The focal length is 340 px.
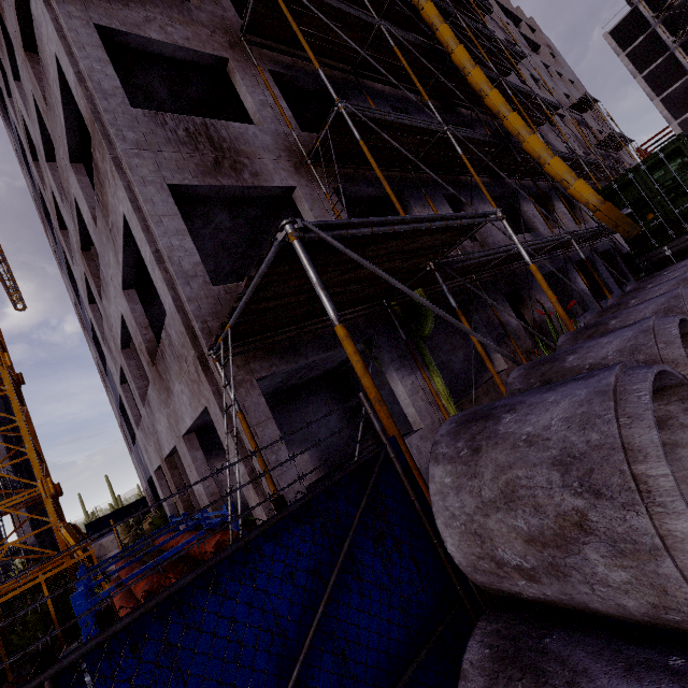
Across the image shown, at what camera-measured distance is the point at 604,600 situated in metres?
1.56

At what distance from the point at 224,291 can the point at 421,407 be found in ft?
15.2

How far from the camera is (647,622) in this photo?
5.08 feet

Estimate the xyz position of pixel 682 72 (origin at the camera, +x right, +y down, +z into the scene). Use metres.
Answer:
(50.43, -40.49, 51.31)

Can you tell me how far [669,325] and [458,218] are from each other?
3.08m

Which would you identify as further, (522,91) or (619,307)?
(522,91)

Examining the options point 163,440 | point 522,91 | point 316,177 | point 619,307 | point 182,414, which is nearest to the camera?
point 619,307

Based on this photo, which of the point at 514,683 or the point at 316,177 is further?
the point at 316,177

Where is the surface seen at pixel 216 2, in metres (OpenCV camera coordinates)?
(-3.49, -9.34, 9.41)

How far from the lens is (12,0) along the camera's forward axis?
9.04 metres

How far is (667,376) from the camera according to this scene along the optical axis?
1.88 meters

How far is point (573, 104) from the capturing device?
29.3 m

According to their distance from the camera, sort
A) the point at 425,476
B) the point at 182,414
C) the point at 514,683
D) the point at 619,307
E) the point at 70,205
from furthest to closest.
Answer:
the point at 70,205, the point at 182,414, the point at 425,476, the point at 619,307, the point at 514,683

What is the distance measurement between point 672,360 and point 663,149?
40.5 ft

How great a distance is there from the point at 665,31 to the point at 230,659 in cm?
7212

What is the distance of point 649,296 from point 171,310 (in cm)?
691

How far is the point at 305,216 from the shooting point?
8.19 metres

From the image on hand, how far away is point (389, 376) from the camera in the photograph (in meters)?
7.55

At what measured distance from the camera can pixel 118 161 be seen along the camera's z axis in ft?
20.3

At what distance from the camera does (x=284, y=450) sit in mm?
5500

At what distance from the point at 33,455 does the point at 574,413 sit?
16.4m

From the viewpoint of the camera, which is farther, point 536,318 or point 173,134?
point 536,318

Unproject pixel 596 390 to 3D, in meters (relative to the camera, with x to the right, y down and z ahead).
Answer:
(1.24, 0.23, 1.69)
